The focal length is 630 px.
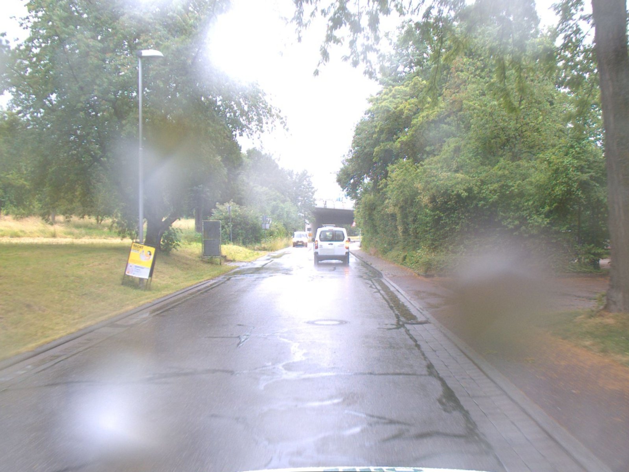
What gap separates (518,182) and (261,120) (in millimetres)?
10863

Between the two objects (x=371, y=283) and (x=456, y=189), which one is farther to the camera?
(x=456, y=189)

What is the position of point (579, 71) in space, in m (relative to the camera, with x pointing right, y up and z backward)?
(5.41, 3.19, -12.74)

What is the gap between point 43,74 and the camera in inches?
884

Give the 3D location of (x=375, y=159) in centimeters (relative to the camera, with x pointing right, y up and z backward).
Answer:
(321, 388, -3343)

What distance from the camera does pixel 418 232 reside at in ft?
92.2

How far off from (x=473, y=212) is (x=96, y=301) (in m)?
13.5

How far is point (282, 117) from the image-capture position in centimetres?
2705

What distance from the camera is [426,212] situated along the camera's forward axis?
947 inches

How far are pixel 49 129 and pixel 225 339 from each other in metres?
20.3

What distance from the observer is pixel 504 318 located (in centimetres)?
1090

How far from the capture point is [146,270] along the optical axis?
17.5m

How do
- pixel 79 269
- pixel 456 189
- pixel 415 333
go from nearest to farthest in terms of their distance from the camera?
pixel 415 333
pixel 79 269
pixel 456 189

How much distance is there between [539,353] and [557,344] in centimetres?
74

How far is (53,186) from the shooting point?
2327 cm

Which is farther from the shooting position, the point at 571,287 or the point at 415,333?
the point at 571,287

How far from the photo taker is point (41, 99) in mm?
24779

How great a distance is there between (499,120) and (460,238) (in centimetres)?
421

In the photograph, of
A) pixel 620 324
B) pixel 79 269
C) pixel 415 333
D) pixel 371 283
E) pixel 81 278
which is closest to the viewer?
pixel 620 324

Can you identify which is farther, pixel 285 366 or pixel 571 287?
pixel 571 287

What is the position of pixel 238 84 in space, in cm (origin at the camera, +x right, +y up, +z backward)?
(-260, 495, -2190)

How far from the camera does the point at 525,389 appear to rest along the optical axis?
20.1 ft

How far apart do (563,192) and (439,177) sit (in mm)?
4441
